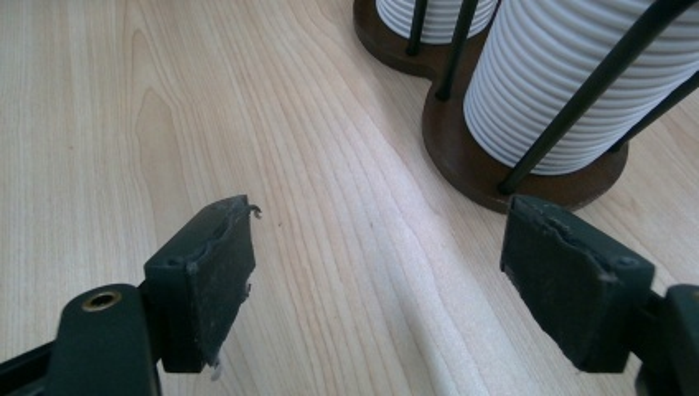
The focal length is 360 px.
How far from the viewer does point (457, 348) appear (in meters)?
0.156

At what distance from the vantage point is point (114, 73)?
23.5cm

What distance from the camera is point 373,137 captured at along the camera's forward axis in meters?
0.206

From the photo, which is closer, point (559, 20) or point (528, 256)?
point (528, 256)

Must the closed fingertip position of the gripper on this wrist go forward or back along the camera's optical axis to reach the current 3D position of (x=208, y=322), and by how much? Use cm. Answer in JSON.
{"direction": "back", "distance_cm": 4.2}

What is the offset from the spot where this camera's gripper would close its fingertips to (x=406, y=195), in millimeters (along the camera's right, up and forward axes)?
(22, 8, 77)

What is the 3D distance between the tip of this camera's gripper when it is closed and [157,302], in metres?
0.066

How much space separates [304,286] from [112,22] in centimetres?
24.2

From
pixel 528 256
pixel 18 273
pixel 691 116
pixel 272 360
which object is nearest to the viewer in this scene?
pixel 528 256

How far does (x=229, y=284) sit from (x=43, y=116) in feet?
0.741

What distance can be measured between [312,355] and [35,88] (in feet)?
0.808

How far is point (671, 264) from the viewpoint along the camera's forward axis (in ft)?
0.557

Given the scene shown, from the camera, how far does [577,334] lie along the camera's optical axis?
7.1 cm

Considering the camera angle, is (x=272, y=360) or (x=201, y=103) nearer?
(x=272, y=360)

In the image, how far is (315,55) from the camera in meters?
0.236

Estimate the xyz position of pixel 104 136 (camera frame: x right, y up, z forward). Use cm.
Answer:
(-14.6, 3.7, 21.3)

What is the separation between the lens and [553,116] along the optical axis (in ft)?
0.474

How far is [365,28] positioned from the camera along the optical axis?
0.231m

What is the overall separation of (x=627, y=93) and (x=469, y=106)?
7.2cm

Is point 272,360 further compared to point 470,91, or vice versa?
point 470,91

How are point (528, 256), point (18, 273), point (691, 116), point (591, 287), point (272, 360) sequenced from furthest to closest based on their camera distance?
1. point (691, 116)
2. point (18, 273)
3. point (272, 360)
4. point (528, 256)
5. point (591, 287)

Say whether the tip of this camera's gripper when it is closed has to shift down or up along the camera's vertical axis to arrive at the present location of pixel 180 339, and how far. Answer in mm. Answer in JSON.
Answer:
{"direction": "down", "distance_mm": 20}

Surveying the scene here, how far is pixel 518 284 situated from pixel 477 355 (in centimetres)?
7.9

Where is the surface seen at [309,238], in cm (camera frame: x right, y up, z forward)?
(-2.0, -2.0, 18.1)

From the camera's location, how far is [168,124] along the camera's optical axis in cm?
21.5

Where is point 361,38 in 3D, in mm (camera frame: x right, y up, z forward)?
(9, 104, 233)

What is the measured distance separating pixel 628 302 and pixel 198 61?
0.254 meters
